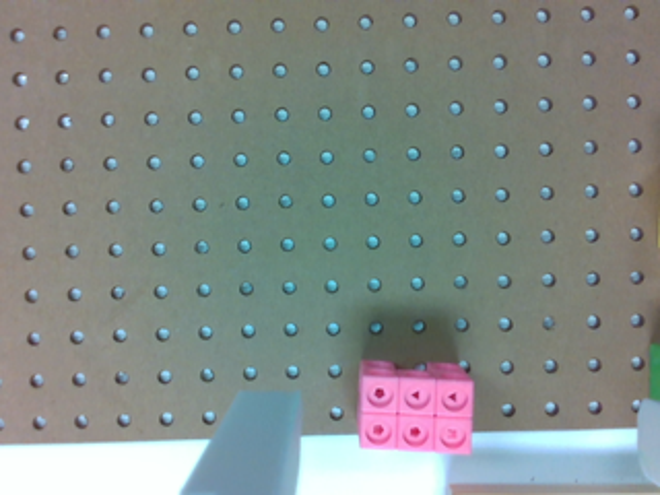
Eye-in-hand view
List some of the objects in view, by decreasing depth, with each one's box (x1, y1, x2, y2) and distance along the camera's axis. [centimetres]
brown pegboard: [0, 0, 660, 443], 37.2 cm
pink cube block: [359, 412, 398, 450], 34.0 cm
pink cube block: [398, 415, 435, 452], 34.0 cm
pink cube block: [435, 417, 472, 454], 33.8 cm
pink cube block: [398, 369, 437, 417], 33.6 cm
pink cube block: [429, 363, 474, 419], 33.6 cm
pink cube block: [359, 361, 398, 415], 33.6 cm

